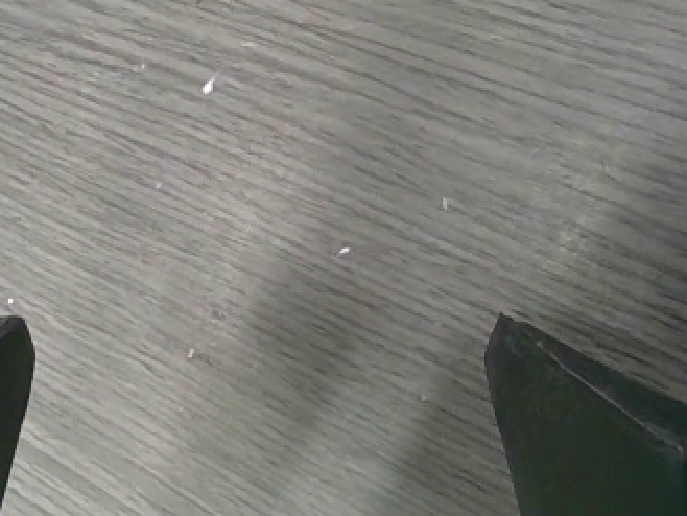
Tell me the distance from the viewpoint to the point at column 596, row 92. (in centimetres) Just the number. 15.7
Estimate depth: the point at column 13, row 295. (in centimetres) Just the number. 20.6
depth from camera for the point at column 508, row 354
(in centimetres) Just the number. 14.4
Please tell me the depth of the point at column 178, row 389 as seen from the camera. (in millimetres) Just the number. 190
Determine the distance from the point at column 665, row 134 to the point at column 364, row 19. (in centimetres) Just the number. 6.3
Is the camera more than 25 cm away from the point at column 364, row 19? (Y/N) N.
